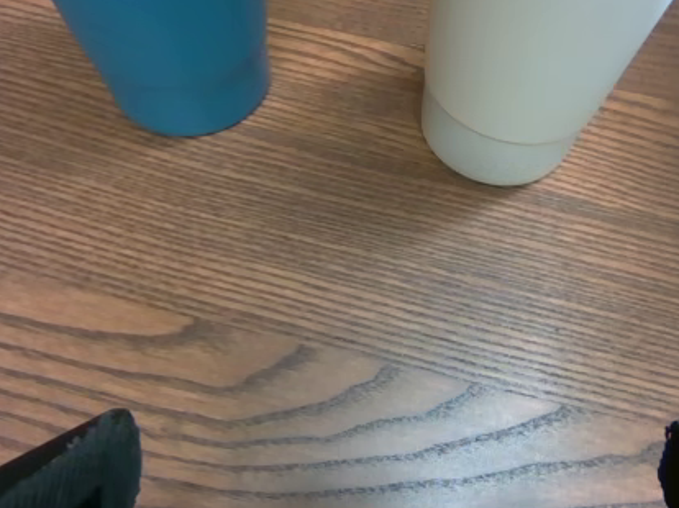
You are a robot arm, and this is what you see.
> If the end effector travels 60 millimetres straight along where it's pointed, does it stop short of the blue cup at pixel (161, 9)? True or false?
true
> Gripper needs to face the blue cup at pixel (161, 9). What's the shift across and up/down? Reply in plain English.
Needs 76 millimetres left and 67 millimetres up to point at the blue cup at pixel (161, 9).
